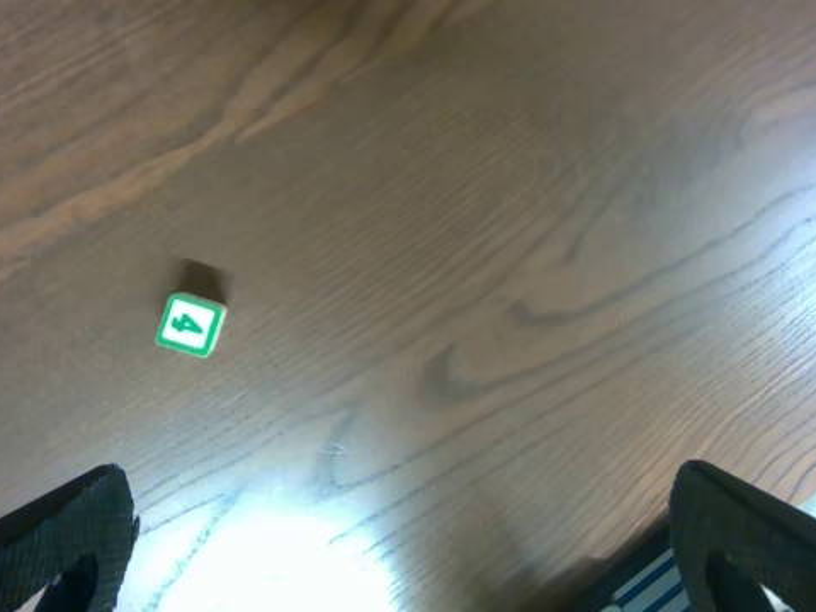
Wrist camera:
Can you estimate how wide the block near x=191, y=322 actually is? 30 mm or so.
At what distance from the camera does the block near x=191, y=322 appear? Depth: 307 mm.
